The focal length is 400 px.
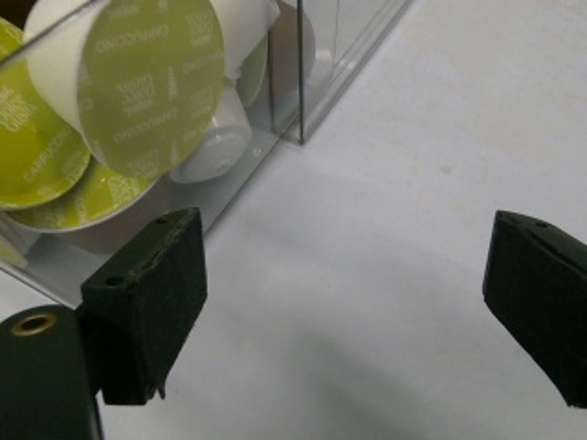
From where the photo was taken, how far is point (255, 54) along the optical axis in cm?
15.3

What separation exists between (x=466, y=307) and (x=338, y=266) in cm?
5.1

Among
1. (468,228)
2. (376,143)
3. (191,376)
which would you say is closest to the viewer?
(191,376)

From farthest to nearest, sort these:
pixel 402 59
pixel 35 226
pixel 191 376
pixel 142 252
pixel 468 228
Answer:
pixel 402 59
pixel 468 228
pixel 191 376
pixel 35 226
pixel 142 252

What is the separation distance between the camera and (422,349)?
140 millimetres

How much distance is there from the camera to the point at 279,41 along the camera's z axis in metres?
0.156

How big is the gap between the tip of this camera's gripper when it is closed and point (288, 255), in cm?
5.4

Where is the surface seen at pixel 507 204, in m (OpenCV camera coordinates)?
(0.096, -0.007, 0.173)

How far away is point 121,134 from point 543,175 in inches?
7.10

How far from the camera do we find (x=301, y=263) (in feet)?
0.526

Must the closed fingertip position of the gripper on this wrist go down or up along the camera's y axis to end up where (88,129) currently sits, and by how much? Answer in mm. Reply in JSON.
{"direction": "up", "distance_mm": 27}

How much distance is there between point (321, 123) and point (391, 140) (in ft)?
0.119

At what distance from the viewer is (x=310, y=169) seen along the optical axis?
7.36 inches

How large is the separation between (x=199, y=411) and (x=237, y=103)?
0.109 m

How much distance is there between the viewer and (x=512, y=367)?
0.135 metres

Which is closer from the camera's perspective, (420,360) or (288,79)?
(420,360)

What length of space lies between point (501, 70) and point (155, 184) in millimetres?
206

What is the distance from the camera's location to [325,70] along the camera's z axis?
8.39 inches

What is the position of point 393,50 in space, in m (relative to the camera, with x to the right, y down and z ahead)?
(0.061, -0.103, 0.238)

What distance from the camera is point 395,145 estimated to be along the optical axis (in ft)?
0.637

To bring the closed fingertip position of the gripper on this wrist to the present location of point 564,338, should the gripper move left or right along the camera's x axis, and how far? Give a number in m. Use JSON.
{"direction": "right", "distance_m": 0.034}

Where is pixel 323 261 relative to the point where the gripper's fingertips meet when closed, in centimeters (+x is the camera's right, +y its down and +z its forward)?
(-0.2, 1.0, 4.9)

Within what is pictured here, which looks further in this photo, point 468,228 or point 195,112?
point 468,228

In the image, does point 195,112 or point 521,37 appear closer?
point 195,112

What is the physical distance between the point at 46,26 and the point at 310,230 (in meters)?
0.110

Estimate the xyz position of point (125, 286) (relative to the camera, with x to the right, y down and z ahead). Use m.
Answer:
(-0.027, 0.011, 0.065)

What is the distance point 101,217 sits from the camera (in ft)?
0.382
